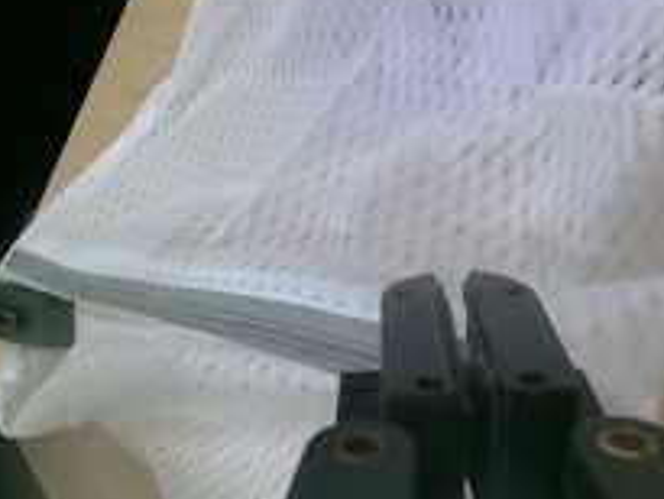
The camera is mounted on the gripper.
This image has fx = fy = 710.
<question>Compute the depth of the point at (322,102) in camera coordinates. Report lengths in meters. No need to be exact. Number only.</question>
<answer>0.24</answer>
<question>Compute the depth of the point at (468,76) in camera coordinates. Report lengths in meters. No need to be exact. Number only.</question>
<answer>0.20</answer>
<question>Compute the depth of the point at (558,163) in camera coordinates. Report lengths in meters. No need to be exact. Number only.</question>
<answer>0.17</answer>
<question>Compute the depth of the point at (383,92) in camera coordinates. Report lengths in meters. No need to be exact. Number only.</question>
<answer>0.22</answer>
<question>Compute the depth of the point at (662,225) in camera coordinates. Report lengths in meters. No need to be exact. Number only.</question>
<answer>0.14</answer>
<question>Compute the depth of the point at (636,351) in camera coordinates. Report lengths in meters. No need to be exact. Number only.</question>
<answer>0.13</answer>
